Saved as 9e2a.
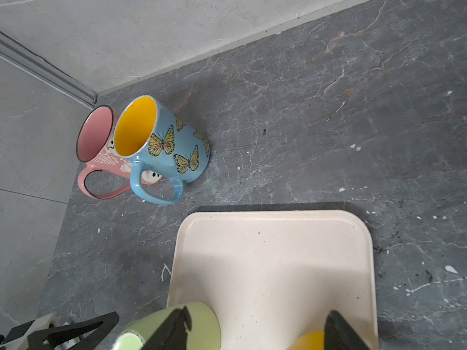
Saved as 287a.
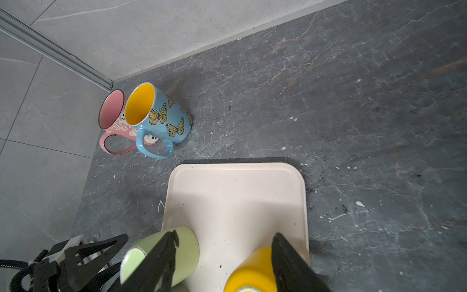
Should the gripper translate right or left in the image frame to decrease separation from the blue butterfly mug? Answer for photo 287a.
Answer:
left
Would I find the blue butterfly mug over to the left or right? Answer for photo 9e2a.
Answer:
left
